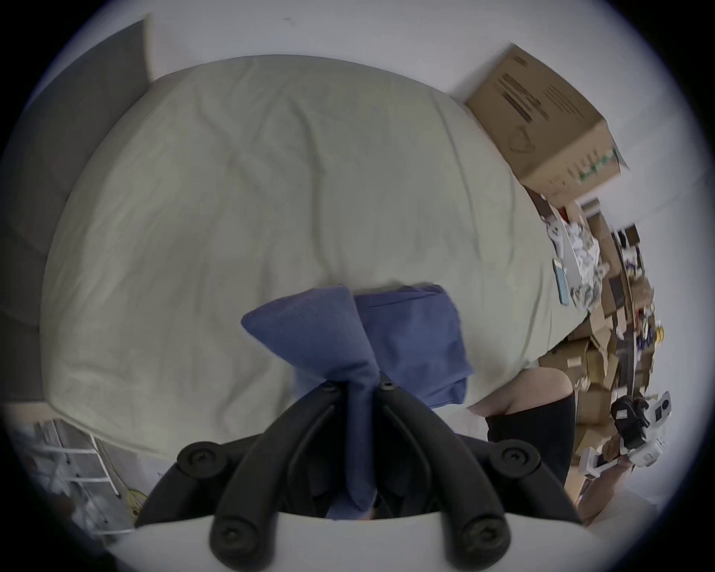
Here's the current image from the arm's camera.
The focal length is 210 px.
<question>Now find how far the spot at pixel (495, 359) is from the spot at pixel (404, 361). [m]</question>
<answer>Somewhere around 0.225m.</answer>
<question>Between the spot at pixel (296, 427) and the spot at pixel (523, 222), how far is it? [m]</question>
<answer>They're about 0.747m apart.</answer>
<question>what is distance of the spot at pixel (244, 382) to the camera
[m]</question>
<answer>Approximately 0.224m.</answer>
